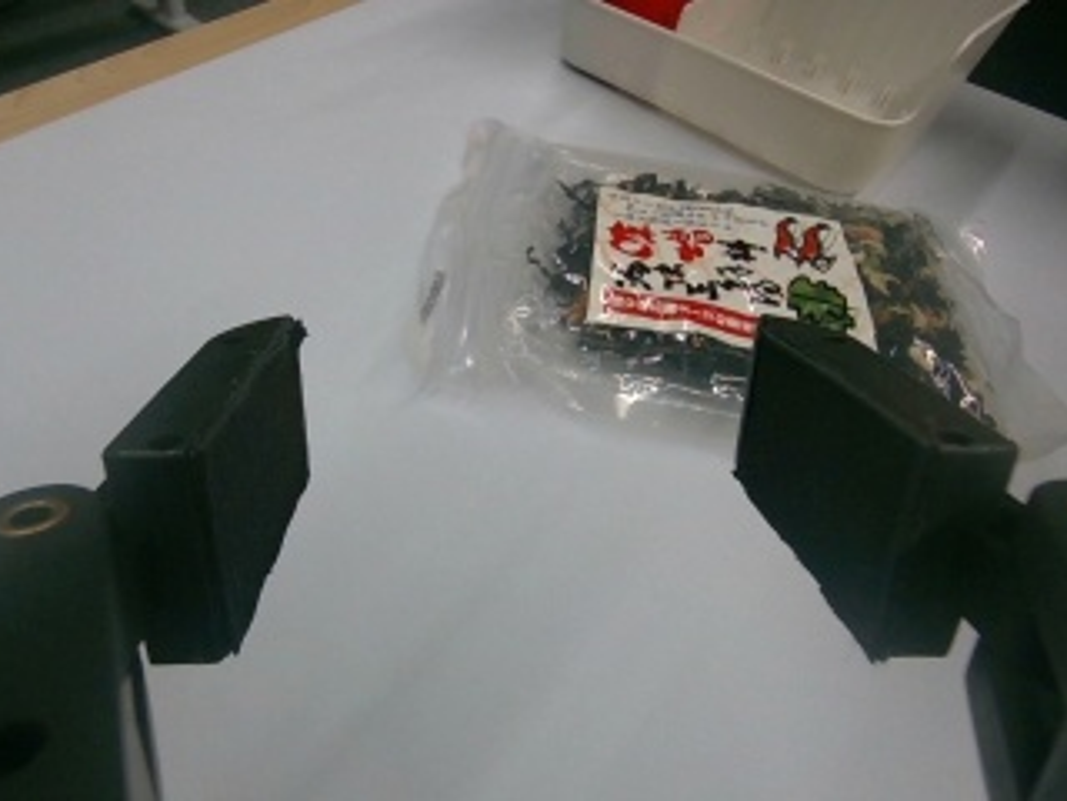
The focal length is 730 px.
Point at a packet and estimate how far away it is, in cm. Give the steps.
Pixel: (611, 265)
Opposite edges: (427, 244), (1028, 364)
Apparent size = √((1028 - 427)² + (364 - 244)²) = 613 px
Actual size ≈ 28.1 cm
Depth = focal length · actual size / apparent size = 730 · 28.1 / 613 = 33.5 cm
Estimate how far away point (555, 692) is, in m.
0.225
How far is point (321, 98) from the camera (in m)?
0.422
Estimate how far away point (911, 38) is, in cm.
44.7
